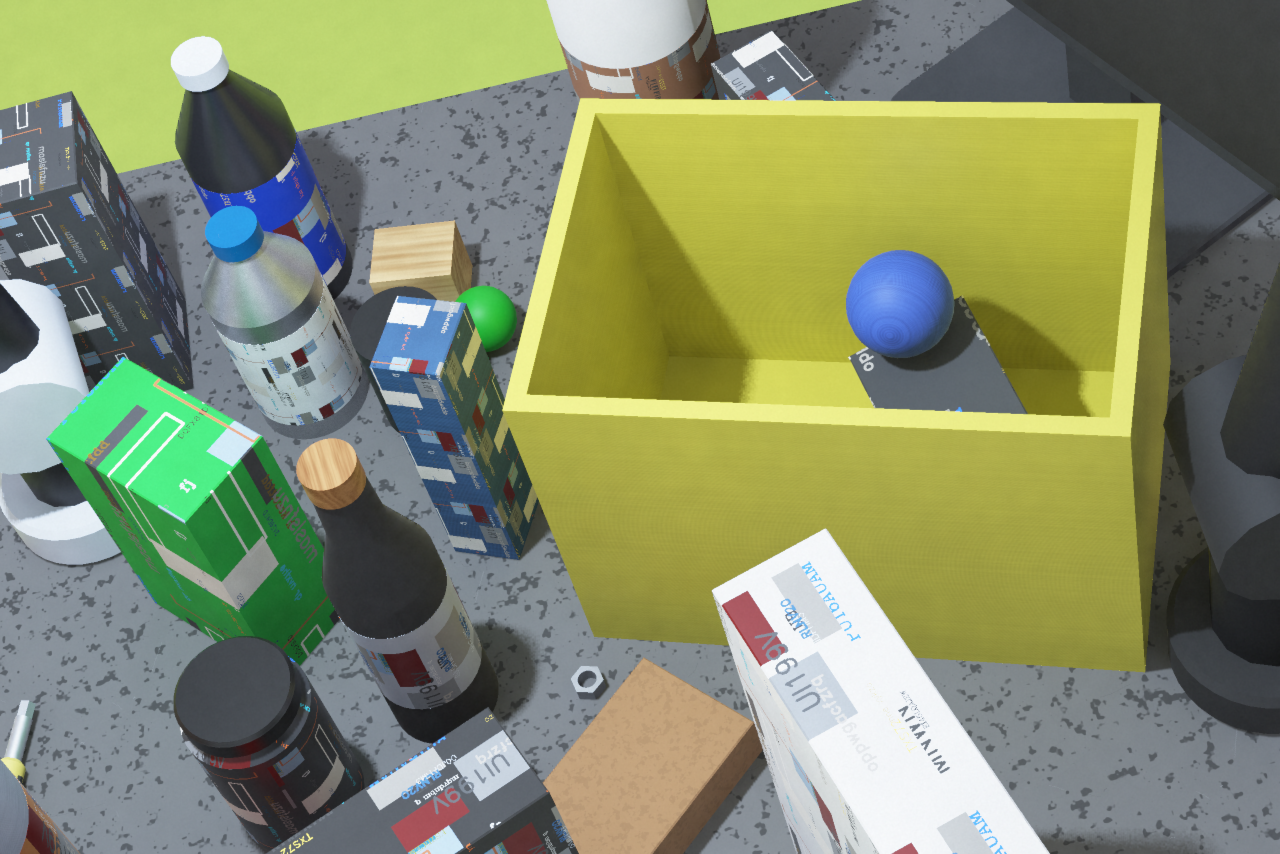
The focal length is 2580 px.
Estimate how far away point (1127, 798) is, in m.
1.313
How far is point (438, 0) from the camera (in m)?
2.945
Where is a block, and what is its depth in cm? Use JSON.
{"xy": [421, 259], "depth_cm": 154.9}
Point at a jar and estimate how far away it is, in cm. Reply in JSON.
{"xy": [264, 737], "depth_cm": 128.8}
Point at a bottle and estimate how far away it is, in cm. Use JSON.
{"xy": [252, 157], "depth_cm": 148.8}
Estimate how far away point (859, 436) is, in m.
1.214
